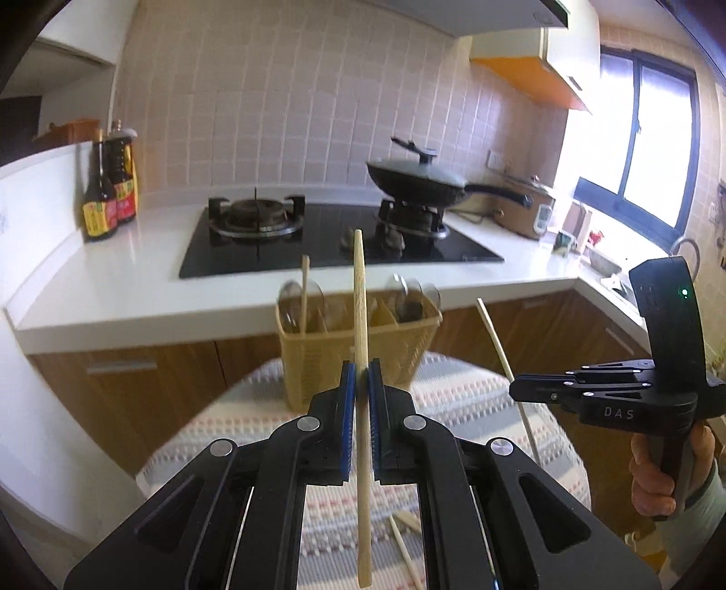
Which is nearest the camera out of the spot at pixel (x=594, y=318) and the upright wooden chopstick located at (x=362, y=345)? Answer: I'd say the upright wooden chopstick located at (x=362, y=345).
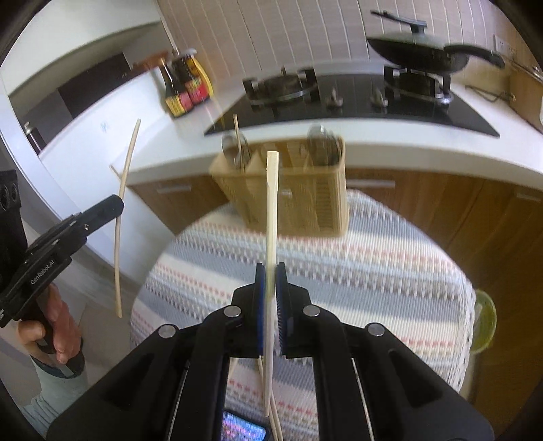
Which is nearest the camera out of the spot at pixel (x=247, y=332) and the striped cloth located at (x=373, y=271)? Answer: I'd say the spot at pixel (x=247, y=332).
